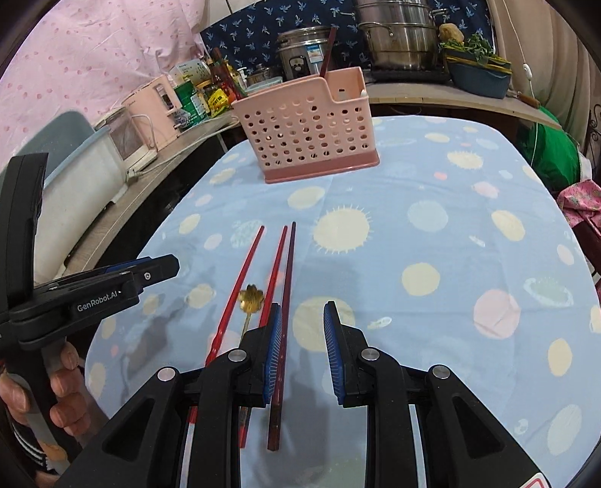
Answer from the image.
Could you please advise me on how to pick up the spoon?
Grip it gently by its thin handle and lift it clear of the sticks lying beside it.
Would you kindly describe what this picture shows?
A gripper reaches over a table with a light blue patterned cover, where a gold spoon and several reddish sticks lie in front of a pink perforated basket, with pots and other kitchen items behind.
What's the distance to the spot at pixel <356, 369> from the camera position in metres?
0.072 meters
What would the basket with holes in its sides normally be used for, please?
Holding or storing small household items
So how far away from us is the spot at pixel <257, 184> in this picture in metres?
0.387 meters
How far does the small gold spoon @ <250, 297> lie from the point of view of this shot in metres?
0.222 meters
Along the camera's viewing axis, how much farther is the point @ <300, 50> than the pink perforated utensil caddy @ <306, 124> in metres?
0.362 meters
